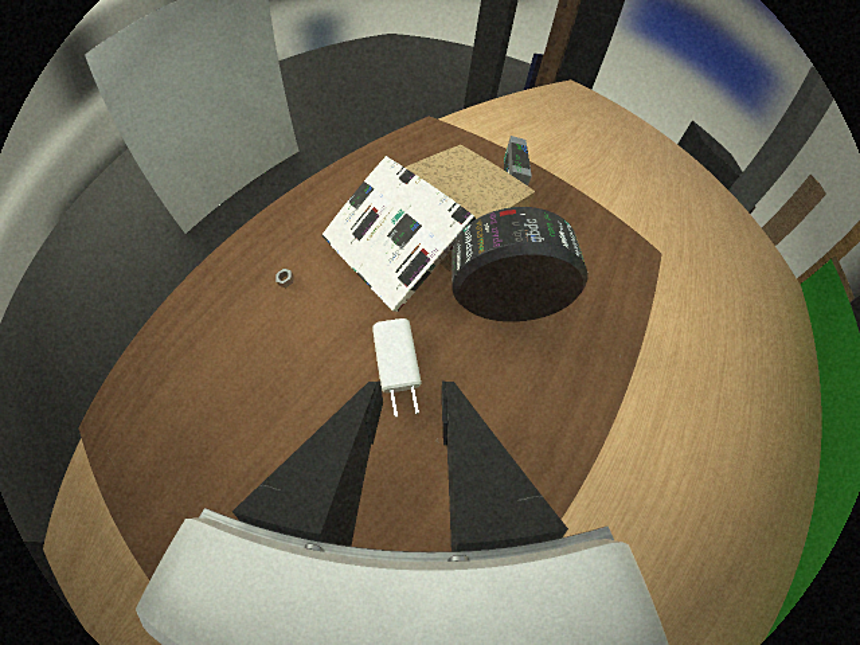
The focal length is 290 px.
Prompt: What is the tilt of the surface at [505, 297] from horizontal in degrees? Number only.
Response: 90

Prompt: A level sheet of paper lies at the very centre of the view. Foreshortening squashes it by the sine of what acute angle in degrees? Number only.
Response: 64

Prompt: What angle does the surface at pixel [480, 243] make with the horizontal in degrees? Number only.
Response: 48

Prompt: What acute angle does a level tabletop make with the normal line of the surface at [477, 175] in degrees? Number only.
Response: 90

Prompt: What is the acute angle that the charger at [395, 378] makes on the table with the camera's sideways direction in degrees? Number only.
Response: 78

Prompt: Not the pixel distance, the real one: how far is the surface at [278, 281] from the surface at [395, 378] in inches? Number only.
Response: 4.8

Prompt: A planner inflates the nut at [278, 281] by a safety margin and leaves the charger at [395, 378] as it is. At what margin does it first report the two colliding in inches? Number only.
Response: 3.2

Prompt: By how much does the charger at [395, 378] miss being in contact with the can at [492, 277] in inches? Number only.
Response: 1.3

